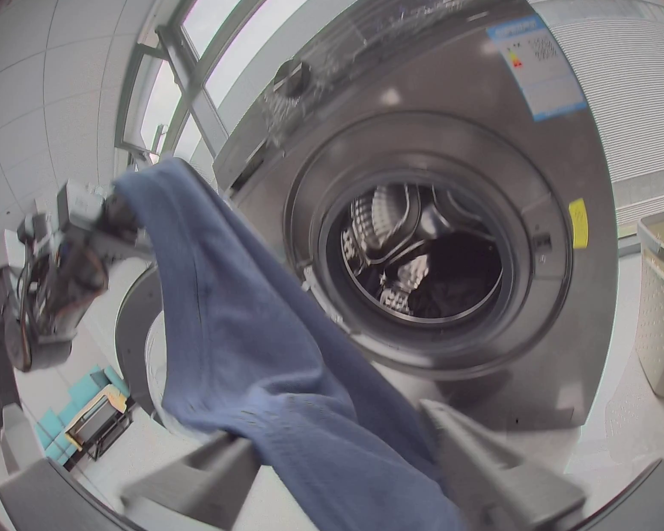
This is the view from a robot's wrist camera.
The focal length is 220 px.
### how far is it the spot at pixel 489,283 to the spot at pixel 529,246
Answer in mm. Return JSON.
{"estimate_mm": 184}

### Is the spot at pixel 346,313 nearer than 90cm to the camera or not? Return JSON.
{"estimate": true}

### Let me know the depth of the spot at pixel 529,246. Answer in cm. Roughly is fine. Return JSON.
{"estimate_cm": 21}

